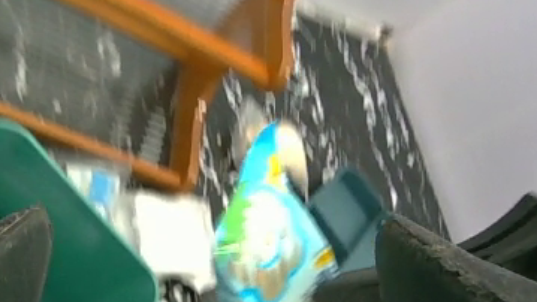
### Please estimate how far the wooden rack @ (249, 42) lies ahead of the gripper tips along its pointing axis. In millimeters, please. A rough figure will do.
319 mm

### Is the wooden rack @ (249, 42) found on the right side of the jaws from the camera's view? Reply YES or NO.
YES

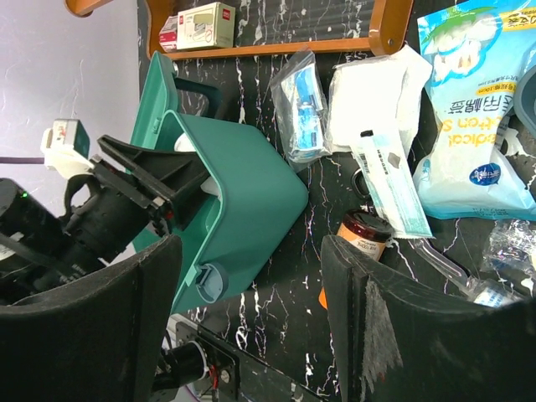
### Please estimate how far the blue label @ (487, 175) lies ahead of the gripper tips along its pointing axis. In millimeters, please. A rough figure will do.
67 mm

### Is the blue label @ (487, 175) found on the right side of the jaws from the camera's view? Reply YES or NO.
YES

